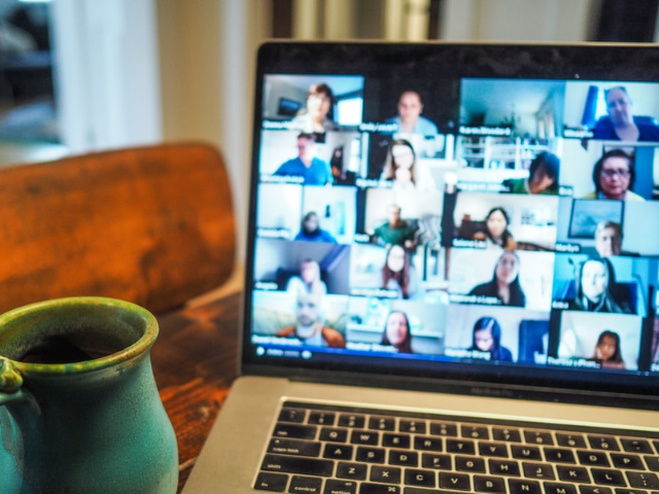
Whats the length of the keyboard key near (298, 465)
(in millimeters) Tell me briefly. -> The estimate for the length of the keyboard key near (298, 465) is 39 millimeters.
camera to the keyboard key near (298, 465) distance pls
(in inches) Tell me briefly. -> The camera is separated from the keyboard key near (298, 465) by 20.4 inches.
